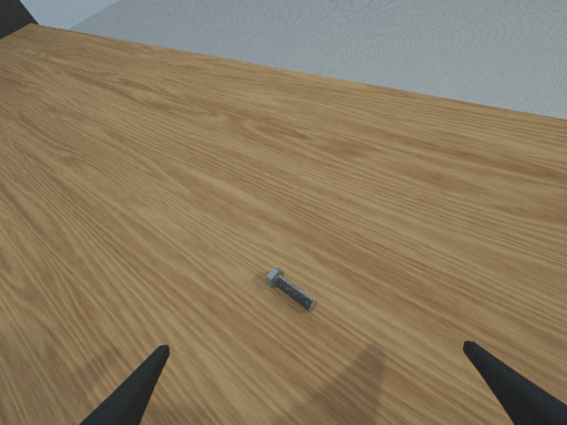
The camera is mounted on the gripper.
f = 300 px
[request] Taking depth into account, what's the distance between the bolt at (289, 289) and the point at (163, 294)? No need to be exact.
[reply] From the bolt at (289, 289) to the point at (163, 294) it is 7 cm.
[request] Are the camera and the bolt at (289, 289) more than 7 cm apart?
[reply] yes
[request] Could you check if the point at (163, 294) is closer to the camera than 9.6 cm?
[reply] no
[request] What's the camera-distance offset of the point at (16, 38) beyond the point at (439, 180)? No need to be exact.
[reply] The offset in depth of the point at (16, 38) relative to the point at (439, 180) is 41 cm.
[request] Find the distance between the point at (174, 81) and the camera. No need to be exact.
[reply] The estimated depth of the point at (174, 81) from the camera is 31 cm.
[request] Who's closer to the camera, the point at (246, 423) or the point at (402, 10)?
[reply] Checking the point at (246, 423) against the point at (402, 10), the one with less depth is the point at (246, 423).
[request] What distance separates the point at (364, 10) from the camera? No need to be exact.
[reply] Seen from the camera, the point at (364, 10) lies at a depth of 209 cm.
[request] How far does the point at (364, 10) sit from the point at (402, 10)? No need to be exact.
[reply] As the crow flies, the point at (402, 10) to the point at (364, 10) is 26 cm.
